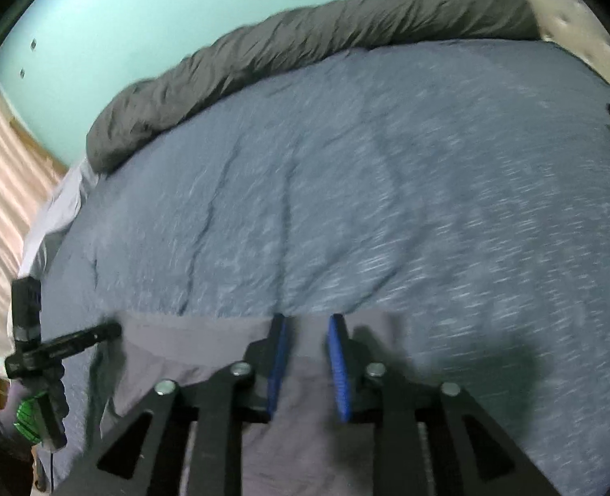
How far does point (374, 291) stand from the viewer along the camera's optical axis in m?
0.165

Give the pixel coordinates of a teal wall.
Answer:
(118, 34)

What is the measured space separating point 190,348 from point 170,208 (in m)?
0.245

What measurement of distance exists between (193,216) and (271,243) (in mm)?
147

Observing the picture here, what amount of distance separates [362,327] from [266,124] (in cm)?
37.6

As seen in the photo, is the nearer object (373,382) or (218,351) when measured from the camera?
(373,382)

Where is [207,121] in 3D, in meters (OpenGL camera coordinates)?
(-0.254, 0.330, -0.546)

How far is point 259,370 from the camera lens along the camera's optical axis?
8.2 centimetres

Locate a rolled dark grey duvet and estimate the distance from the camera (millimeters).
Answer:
(308,50), 505 millimeters

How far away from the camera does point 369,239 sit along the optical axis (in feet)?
0.621

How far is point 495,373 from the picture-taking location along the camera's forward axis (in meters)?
0.104

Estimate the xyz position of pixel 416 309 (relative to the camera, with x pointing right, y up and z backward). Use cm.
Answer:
(7.3, -4.0, -14.8)

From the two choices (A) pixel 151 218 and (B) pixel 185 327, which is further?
(A) pixel 151 218

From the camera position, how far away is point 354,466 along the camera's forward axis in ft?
0.339

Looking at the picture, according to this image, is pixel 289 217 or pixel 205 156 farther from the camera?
pixel 205 156

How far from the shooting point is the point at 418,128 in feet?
0.810

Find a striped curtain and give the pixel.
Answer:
(9,175)

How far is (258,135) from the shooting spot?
37.8cm

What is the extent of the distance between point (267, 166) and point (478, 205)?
0.810 ft

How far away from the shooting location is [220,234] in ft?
0.860
